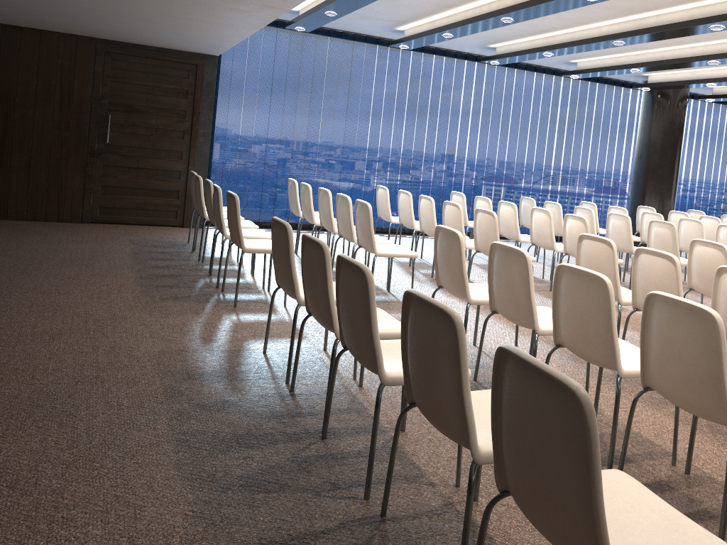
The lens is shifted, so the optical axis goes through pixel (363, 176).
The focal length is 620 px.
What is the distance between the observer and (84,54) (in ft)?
26.6

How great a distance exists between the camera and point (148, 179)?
8.56 metres

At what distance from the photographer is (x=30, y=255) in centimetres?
608

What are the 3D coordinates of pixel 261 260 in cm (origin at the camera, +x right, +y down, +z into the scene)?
(-115, 94, 700)

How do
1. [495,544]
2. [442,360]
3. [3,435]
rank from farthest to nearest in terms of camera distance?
[3,435]
[495,544]
[442,360]

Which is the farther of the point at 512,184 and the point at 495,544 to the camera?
the point at 512,184

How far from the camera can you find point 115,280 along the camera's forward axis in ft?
17.8

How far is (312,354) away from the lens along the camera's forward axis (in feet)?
13.2

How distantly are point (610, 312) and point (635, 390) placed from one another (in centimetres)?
147

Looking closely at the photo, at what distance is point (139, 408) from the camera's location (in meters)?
3.00

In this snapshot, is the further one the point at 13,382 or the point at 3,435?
the point at 13,382

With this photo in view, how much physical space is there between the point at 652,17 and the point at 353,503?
6.34m

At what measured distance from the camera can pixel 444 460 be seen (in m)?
2.79

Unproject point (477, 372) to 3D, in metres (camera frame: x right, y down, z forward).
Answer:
(0.70, 1.21, 3.84)

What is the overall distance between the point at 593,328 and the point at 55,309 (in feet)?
11.9

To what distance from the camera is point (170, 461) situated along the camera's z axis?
2.55 m

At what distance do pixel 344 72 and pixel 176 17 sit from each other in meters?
3.93

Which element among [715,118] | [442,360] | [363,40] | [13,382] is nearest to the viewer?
[442,360]

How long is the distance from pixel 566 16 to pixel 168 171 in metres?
5.59

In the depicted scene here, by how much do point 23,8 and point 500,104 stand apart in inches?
292

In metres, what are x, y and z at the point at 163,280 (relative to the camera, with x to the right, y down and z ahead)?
(-1.80, 0.94, 5.59)

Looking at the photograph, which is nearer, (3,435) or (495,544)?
(495,544)

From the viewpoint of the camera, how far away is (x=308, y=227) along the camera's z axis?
383 inches
